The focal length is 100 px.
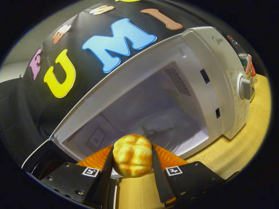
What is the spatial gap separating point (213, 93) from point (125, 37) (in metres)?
0.492

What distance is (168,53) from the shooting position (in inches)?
3.50

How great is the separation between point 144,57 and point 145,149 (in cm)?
12.8

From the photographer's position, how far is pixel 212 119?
0.401 ft

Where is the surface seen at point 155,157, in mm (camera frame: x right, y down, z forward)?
(21, 73, 97)

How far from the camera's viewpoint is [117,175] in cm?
16.9

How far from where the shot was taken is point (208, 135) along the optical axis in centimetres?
13.6

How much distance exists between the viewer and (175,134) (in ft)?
0.701

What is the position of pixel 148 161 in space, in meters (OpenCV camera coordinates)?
(0.012, 0.080, 0.098)

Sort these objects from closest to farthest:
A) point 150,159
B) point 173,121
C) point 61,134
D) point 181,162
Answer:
1. point 181,162
2. point 150,159
3. point 61,134
4. point 173,121

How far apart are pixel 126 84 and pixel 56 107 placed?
643mm

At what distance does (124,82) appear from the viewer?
0.104 metres

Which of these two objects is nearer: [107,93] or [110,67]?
[107,93]

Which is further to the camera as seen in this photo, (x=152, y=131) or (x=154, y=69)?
(x=152, y=131)

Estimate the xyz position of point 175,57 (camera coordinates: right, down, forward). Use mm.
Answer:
(42, -62, 91)

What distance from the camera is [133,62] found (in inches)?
3.76

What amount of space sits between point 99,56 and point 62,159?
95.9 cm

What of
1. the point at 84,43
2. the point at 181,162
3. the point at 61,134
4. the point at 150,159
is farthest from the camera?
the point at 84,43

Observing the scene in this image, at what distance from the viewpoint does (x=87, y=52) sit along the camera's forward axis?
39.2 centimetres

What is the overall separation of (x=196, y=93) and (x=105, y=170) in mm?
147

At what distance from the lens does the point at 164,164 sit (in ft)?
0.263

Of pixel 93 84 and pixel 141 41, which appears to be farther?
pixel 93 84

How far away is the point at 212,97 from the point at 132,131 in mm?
309
